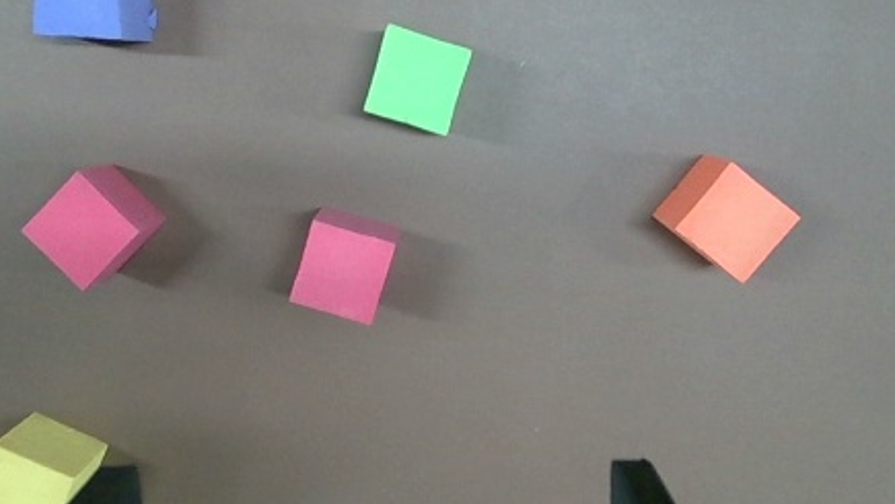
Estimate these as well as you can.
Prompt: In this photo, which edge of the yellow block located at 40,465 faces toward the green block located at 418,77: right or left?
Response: right

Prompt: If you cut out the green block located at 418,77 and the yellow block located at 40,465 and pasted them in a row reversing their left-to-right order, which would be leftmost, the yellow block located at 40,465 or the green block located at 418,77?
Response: the green block

